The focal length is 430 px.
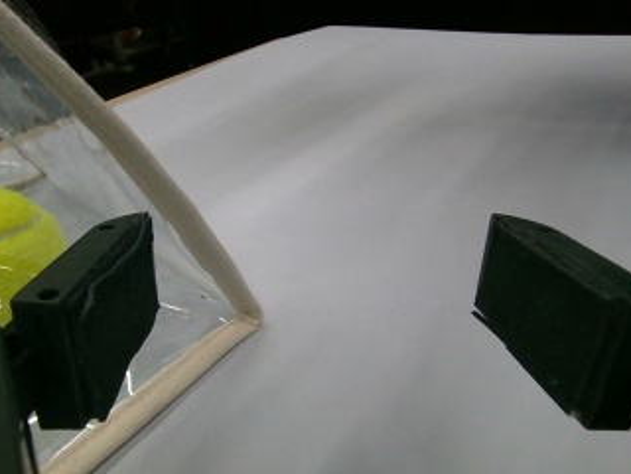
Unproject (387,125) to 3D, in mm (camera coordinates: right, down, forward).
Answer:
(58, -91, 355)

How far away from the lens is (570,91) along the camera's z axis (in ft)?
1.284

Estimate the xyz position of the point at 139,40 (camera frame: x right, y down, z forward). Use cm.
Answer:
(-58.1, -64.6, 136.7)

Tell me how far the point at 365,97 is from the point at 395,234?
0.737 ft

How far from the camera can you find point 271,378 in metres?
0.164

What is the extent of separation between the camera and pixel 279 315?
0.190 m

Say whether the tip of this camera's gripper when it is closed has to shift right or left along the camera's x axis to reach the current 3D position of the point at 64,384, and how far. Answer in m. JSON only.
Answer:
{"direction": "left", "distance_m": 0.044}

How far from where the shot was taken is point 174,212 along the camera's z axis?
131 mm

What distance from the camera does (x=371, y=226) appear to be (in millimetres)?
241

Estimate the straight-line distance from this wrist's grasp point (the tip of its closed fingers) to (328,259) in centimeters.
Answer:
10.8

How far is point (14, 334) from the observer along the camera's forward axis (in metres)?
0.066

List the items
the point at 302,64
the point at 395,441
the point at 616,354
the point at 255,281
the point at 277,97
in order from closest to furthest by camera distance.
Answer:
the point at 616,354
the point at 395,441
the point at 255,281
the point at 277,97
the point at 302,64

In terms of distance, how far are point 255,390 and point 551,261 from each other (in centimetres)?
11.5

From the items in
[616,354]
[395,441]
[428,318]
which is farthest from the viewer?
[428,318]

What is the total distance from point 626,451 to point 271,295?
13.8 cm

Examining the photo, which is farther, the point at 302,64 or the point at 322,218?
the point at 302,64

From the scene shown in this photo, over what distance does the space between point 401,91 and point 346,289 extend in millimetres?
285

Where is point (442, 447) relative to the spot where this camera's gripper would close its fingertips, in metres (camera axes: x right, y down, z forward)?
(0.038, 0.066, 0.028)

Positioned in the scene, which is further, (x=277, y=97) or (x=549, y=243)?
(x=277, y=97)

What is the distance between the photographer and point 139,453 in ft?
0.464

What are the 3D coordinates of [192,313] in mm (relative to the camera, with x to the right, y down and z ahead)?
(-57, 35, 193)

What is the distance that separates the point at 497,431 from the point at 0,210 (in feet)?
0.660

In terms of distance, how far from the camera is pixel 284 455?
5.49 inches

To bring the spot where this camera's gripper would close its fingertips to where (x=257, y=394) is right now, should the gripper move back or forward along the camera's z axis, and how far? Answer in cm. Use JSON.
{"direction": "forward", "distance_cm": 4.6}

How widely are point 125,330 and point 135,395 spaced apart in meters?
0.086

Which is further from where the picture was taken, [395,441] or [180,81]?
[180,81]

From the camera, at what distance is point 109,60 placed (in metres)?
1.359
